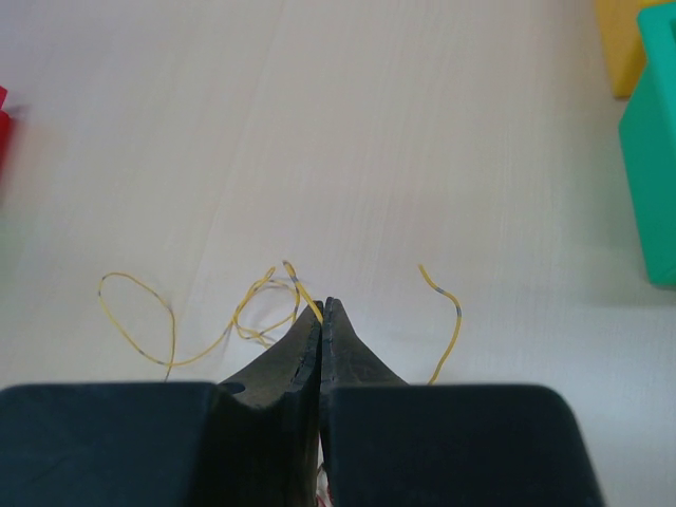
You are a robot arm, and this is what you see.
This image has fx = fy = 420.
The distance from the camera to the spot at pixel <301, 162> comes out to 12 inches.
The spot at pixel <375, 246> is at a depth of 11 inches.
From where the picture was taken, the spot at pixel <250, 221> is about 12 inches away.
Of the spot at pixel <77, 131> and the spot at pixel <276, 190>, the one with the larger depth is the spot at pixel <77, 131>.
